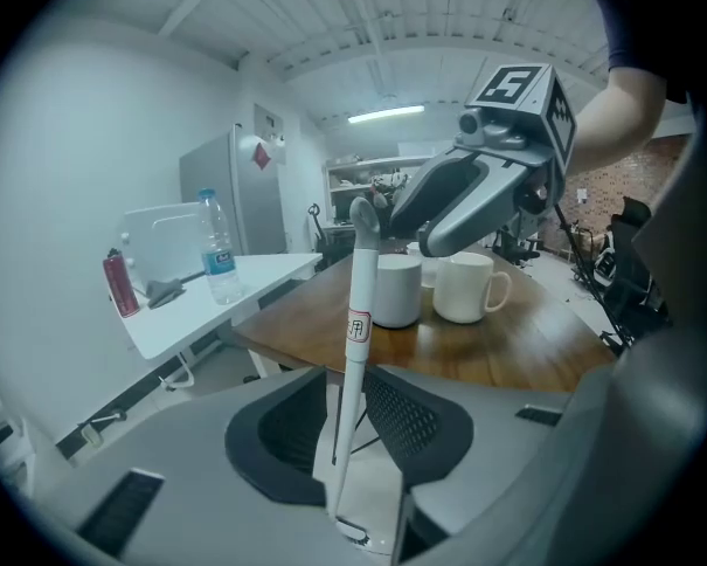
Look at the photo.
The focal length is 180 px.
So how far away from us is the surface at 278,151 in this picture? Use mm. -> 1540
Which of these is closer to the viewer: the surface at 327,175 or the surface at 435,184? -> surface at 435,184
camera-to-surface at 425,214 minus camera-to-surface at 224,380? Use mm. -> -745
